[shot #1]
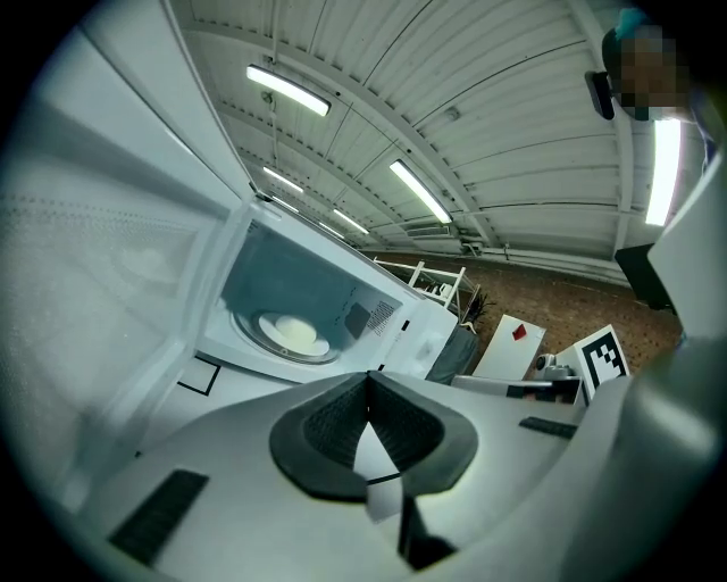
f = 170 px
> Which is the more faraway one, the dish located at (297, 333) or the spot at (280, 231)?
the dish located at (297, 333)
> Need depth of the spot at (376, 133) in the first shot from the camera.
72.2 inches
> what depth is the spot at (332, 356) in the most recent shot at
13.7 inches
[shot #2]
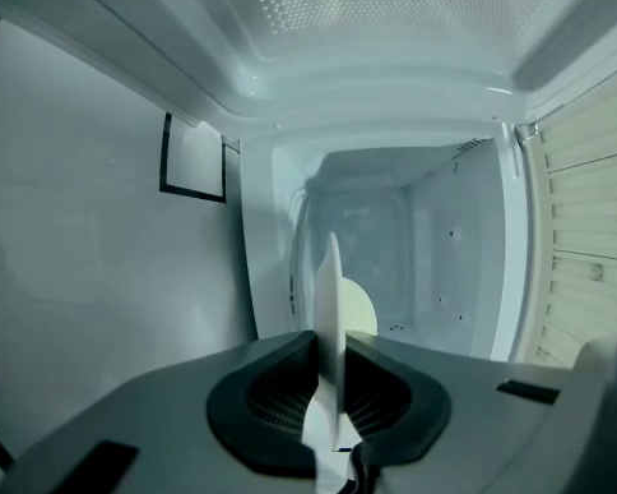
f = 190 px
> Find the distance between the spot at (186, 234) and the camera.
4.4 inches
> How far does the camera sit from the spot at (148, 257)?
3.3 inches
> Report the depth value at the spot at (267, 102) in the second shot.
3.6 inches
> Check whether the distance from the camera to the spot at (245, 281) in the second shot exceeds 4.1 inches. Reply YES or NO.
YES
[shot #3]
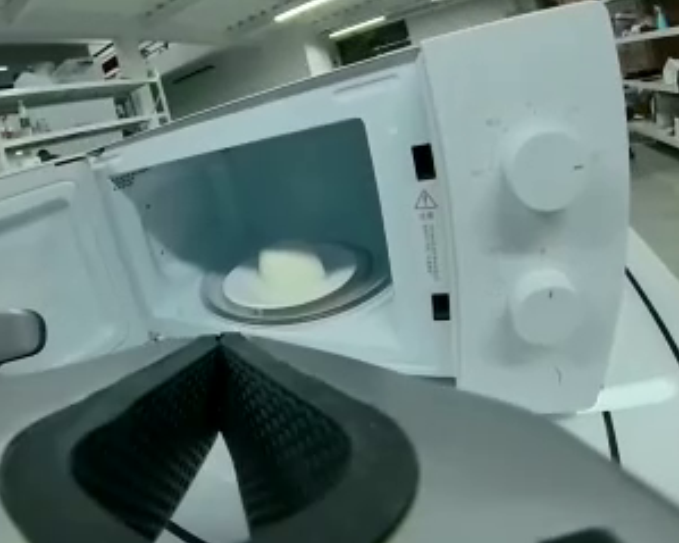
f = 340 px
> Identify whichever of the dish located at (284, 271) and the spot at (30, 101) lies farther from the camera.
the spot at (30, 101)
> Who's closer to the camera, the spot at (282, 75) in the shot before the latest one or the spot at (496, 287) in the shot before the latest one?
the spot at (282, 75) in the shot before the latest one
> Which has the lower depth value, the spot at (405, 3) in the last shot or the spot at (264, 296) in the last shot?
the spot at (264, 296) in the last shot
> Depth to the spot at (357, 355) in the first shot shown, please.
14.2 inches
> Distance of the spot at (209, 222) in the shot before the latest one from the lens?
5.3 inches
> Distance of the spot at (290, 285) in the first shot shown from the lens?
18.3 inches
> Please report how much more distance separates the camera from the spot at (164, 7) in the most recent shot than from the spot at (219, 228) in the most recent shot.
96.7 inches
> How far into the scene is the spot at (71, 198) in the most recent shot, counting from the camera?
10.5 inches
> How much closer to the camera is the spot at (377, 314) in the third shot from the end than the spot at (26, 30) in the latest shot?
56.5 inches
